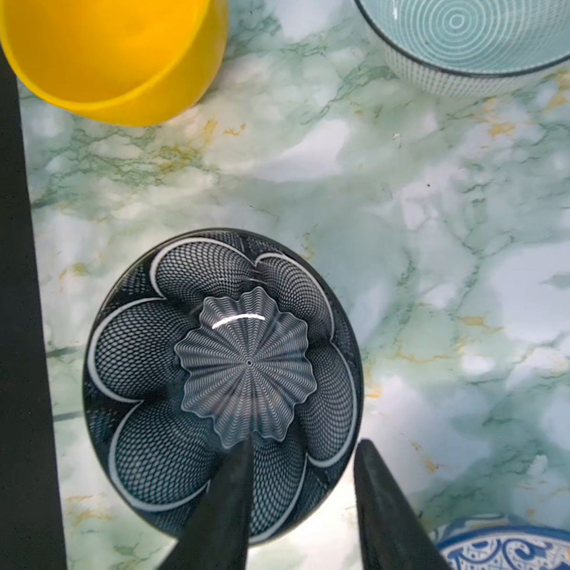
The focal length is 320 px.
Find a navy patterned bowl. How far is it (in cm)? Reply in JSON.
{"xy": [223, 356], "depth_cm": 15.7}
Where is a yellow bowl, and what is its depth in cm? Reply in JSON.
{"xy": [117, 56], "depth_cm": 19.1}
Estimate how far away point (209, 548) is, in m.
0.062
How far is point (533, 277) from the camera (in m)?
0.162
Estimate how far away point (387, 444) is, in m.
0.168
